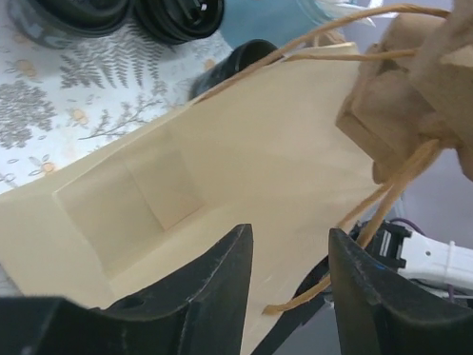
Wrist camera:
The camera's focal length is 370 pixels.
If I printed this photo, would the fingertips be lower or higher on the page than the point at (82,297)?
higher
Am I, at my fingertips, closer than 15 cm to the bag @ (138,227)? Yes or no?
no
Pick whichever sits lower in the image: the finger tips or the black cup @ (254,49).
the finger tips
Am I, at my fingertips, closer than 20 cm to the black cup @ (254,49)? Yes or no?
no
